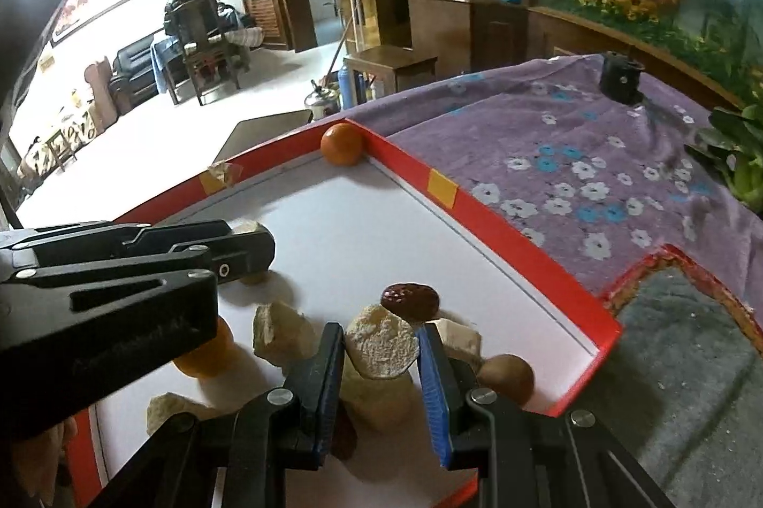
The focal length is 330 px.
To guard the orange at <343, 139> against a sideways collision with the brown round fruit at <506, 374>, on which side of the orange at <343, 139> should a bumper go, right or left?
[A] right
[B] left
A

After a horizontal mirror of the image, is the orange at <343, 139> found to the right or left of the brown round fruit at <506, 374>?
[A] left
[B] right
B

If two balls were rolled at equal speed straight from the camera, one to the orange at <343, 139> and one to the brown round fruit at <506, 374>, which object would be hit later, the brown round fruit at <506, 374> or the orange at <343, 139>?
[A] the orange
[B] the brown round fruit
A

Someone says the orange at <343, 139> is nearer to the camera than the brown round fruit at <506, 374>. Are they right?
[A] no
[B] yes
A

